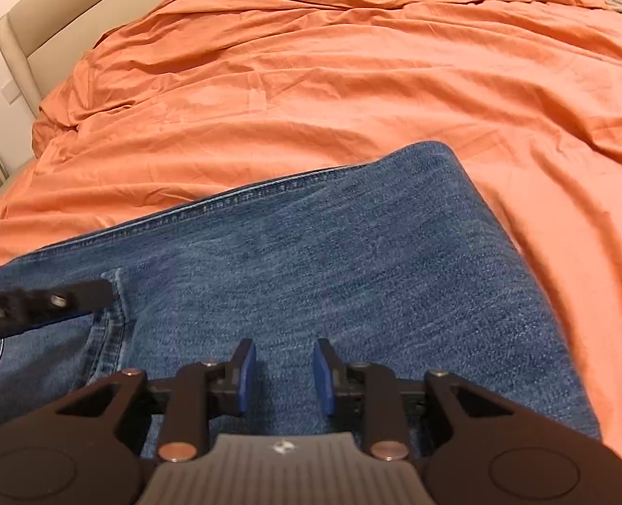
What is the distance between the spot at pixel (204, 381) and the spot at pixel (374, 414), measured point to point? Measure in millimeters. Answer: around 44 mm
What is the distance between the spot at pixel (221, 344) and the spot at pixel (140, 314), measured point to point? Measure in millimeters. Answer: around 77 mm
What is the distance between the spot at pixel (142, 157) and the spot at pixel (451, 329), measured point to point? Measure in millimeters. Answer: around 442 mm
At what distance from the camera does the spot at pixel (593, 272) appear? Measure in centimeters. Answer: around 15.1 cm
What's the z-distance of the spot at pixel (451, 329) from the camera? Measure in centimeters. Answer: around 15.7 cm
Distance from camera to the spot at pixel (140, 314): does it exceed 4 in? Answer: yes
